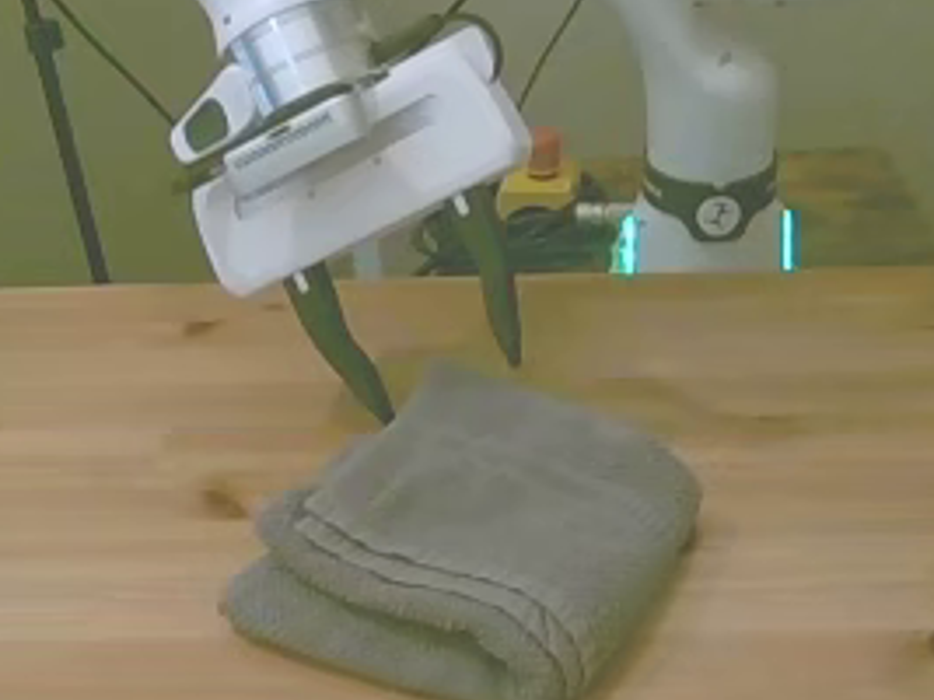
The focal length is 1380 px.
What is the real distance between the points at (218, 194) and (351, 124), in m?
0.09
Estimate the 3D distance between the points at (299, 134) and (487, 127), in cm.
10.6
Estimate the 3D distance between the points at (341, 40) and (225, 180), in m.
0.11
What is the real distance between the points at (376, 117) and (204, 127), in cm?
9.9
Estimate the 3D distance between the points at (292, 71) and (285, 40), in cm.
1.7
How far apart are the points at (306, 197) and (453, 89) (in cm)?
10.7
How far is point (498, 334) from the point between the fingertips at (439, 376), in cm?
5.0
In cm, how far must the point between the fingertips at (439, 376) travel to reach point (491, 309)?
5.6
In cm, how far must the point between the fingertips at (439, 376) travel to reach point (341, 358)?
5.8
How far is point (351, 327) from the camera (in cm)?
80.6
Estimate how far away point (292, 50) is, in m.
0.74
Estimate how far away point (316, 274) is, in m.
0.79
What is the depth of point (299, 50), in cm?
73.8
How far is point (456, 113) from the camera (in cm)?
74.1
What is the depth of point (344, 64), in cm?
74.5
